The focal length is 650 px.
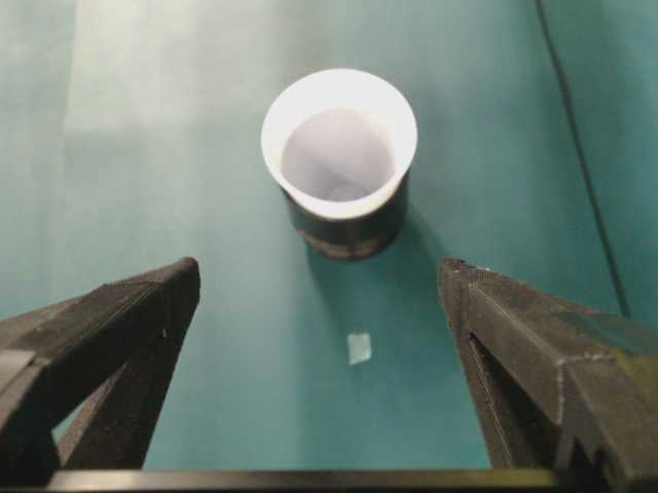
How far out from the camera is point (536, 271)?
1.248ft

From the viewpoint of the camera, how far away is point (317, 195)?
387mm

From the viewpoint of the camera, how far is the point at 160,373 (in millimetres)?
106

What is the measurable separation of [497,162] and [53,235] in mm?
289

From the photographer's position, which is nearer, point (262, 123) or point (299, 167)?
point (299, 167)

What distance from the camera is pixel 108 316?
0.080m

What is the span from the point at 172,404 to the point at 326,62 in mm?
255

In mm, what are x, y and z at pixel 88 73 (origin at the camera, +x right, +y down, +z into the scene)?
(-184, -149, 464)

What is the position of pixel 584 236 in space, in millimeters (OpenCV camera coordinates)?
(146, -24, 387)

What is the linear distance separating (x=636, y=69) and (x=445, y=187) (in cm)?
16.0

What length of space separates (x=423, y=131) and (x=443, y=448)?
0.668 feet

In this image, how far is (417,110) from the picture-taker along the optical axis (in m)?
0.430

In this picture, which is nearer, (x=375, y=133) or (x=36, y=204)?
(x=375, y=133)

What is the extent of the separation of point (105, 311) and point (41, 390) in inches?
0.72

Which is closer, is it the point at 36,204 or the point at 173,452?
the point at 173,452

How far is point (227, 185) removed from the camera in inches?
16.50

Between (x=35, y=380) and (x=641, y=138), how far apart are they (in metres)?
0.424

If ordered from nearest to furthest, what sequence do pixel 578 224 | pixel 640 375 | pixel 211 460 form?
pixel 640 375 < pixel 211 460 < pixel 578 224

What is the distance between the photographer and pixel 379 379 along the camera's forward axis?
36.2 cm

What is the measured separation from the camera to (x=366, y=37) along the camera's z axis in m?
0.457

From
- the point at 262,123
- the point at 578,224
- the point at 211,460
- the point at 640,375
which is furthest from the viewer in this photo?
the point at 262,123

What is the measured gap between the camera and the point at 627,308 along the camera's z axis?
0.368m

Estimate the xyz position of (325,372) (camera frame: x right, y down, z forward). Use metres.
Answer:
(-0.009, 0.054, 0.366)
